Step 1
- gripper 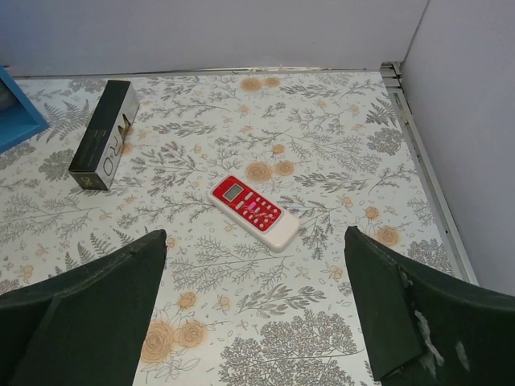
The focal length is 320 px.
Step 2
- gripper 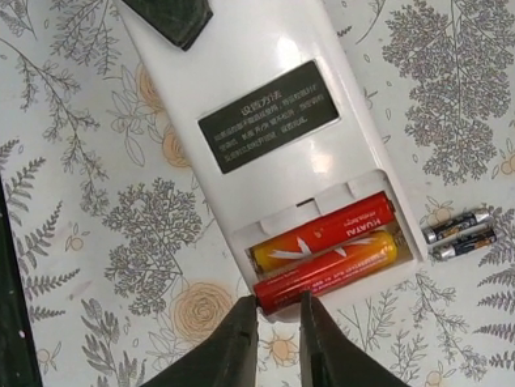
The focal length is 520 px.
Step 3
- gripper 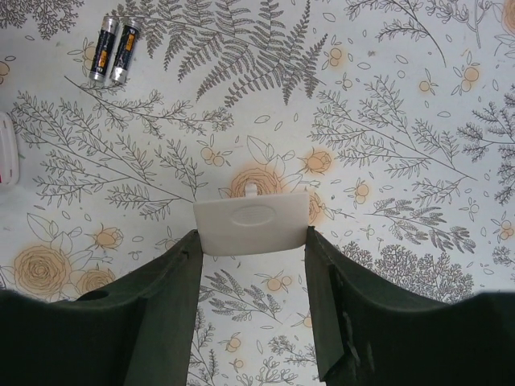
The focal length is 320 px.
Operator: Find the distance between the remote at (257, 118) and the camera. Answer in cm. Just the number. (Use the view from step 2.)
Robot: 14.7
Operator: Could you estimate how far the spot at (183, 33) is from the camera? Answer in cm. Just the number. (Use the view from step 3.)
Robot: 22.5
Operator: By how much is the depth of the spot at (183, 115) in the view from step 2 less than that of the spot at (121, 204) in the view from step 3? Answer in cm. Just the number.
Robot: 8.7
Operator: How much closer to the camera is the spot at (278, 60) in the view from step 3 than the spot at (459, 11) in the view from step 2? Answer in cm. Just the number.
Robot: 9.9
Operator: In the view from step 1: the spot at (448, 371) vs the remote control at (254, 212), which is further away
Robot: remote control at (254, 212)
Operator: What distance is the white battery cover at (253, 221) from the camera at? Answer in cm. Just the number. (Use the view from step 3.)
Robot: 14.4
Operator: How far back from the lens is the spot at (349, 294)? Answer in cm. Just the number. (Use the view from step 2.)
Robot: 15.3
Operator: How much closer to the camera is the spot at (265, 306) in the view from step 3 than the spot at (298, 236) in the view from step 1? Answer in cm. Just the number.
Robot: 16.4
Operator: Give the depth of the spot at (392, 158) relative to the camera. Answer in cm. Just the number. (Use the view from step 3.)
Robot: 25.9
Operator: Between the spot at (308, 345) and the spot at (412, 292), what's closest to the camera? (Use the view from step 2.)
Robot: spot at (308, 345)
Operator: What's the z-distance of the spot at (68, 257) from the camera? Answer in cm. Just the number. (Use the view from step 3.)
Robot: 23.8
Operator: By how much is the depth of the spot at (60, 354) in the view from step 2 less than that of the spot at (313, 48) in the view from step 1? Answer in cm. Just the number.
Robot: 28.6
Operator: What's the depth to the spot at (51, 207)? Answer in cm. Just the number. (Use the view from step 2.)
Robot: 32.5
